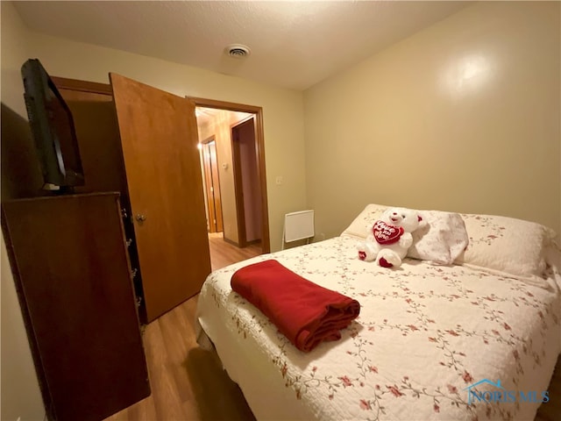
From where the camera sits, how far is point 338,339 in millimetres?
812

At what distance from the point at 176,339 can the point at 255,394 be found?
113 centimetres

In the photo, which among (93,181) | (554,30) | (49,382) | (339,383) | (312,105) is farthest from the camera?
(312,105)

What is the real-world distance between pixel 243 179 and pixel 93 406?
3.11 metres

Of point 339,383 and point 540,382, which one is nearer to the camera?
point 339,383

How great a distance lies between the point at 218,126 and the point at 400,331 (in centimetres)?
400

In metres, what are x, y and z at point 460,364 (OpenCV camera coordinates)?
(0.53, 0.45, 0.69)

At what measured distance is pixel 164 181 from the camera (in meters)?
2.04

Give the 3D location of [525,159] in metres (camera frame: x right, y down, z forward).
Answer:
(1.59, -0.33, 1.51)

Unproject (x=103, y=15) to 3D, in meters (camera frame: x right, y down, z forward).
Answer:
(-1.16, -1.28, 1.53)

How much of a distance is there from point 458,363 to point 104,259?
4.85ft

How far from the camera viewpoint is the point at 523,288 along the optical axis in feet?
3.59

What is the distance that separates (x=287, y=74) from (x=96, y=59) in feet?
5.60

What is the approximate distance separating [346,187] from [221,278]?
1830mm

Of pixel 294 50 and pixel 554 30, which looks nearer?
pixel 554 30

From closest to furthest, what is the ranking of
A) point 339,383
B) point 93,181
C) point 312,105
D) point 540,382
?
point 339,383 → point 540,382 → point 93,181 → point 312,105

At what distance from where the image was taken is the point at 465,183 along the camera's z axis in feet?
5.85

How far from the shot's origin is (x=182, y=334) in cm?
181

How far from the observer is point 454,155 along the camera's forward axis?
1812 mm

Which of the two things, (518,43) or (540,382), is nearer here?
(540,382)

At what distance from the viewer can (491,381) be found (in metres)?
0.65

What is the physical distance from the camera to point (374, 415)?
56 centimetres

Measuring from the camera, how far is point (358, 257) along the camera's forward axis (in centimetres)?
157
